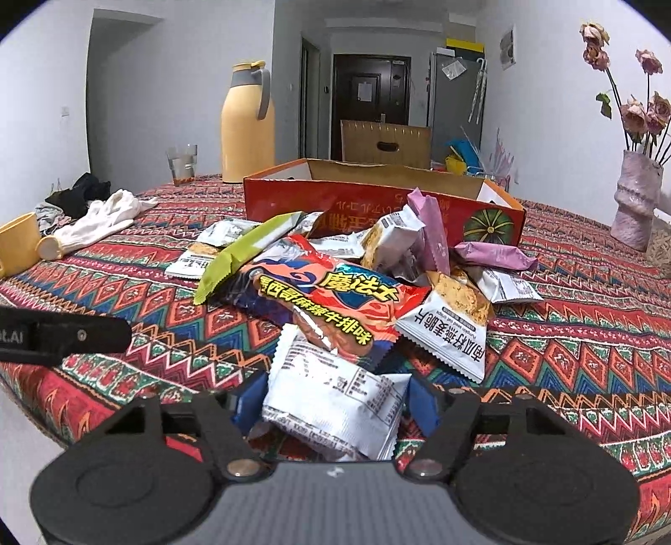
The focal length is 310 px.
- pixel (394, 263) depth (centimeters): 24.7
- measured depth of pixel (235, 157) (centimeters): 64.9
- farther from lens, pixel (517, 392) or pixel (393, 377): pixel (517, 392)
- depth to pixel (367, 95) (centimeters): 398.5
